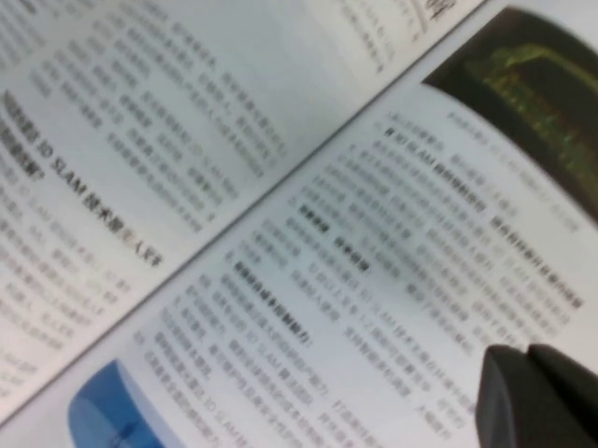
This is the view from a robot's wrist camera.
Query: Give the range difference of pixel (580, 293) relative to pixel (553, 427). Use a full sentence.
Result: The distance from the camera to pixel (580, 293) minus the distance to pixel (553, 427) comes out to 2.4 in.
Query: Using depth, how far is pixel (580, 293) from pixel (564, 402)? Use a full sentence.
Result: The distance of pixel (580, 293) from pixel (564, 402) is about 2.4 in.
Query: I'd like to know the distance between pixel (477, 348) and pixel (592, 123). Use a full sentence.
Result: In the real scene, pixel (477, 348) and pixel (592, 123) are separated by 2.7 in, point to point.
Query: I'm wondering how far pixel (553, 427) is from pixel (592, 80). Use a full sentence.
Result: Pixel (592, 80) and pixel (553, 427) are 4.4 in apart.
Query: What's the distance from my viewpoint to pixel (35, 402)? Use a full sentence.
Result: From the viewpoint of this photo, pixel (35, 402) is 6.1 in away.
